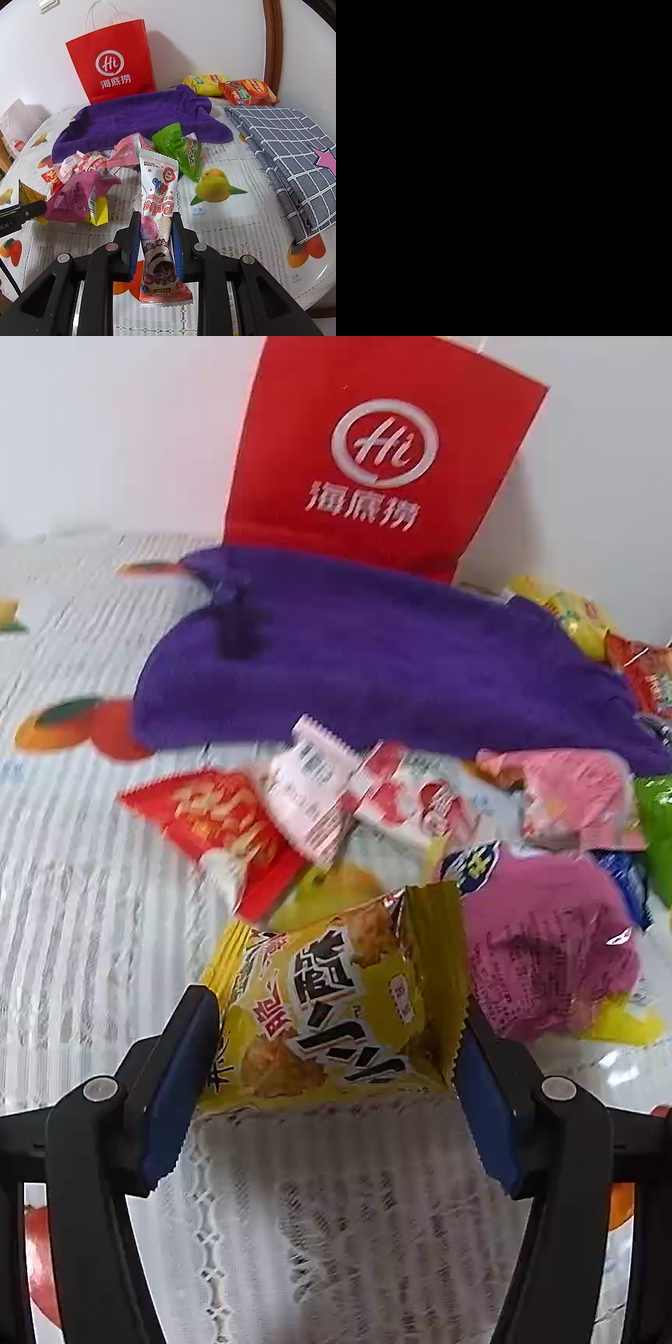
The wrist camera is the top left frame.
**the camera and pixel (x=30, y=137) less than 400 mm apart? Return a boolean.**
false

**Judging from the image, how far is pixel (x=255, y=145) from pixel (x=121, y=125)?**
about 305 mm

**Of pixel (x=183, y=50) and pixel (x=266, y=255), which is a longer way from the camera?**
pixel (x=183, y=50)

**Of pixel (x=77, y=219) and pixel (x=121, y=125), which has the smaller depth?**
pixel (x=77, y=219)

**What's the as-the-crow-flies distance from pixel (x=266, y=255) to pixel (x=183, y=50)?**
about 614 mm

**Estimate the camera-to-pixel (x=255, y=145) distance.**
about 267 mm

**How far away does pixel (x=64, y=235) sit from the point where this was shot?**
about 185 mm

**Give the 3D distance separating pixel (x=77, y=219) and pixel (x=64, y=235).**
about 53 mm

